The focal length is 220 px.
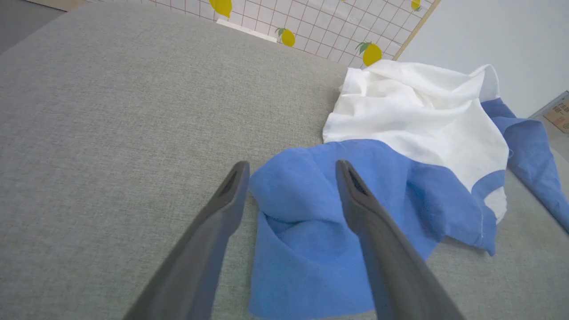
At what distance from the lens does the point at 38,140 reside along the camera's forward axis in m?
0.15

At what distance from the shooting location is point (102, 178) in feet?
0.51

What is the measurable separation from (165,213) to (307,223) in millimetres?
101

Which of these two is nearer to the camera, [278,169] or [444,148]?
[278,169]

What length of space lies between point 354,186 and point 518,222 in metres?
0.31

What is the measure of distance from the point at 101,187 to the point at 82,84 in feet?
0.38

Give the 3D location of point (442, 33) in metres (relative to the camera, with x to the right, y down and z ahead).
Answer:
(0.706, -0.531, 0.946)

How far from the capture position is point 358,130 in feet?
0.75

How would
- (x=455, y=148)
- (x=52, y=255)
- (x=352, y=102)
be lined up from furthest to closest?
(x=455, y=148) → (x=352, y=102) → (x=52, y=255)

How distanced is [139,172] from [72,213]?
0.154 feet

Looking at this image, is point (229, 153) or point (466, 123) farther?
point (466, 123)

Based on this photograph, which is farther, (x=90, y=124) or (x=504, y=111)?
(x=504, y=111)

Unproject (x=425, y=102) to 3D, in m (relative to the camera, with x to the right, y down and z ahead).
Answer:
(0.177, -0.063, 0.271)

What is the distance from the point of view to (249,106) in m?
0.24

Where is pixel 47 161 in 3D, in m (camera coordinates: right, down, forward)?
(-0.170, 0.007, 0.149)

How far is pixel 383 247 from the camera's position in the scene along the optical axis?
74 millimetres

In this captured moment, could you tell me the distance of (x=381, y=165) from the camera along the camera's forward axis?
199 millimetres

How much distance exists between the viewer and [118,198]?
0.15 metres

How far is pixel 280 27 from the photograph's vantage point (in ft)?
2.61

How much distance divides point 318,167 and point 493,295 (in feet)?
0.67

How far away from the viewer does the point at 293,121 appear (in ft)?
0.80

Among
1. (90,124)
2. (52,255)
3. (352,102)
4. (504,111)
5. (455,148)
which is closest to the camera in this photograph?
(52,255)

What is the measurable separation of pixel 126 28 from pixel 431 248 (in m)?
0.42
